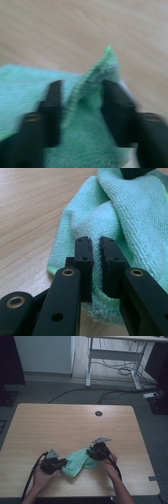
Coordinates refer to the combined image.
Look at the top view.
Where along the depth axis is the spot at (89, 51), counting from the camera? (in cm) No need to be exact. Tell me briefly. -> 18 cm.
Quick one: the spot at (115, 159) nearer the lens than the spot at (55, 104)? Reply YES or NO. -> NO
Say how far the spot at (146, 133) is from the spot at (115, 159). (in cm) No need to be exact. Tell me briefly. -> Just about 4 cm.
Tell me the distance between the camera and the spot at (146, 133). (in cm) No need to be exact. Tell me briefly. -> Roughly 6 cm.
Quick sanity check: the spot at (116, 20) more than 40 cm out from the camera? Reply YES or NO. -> NO
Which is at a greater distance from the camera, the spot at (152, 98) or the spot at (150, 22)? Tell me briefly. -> The spot at (150, 22), by depth.
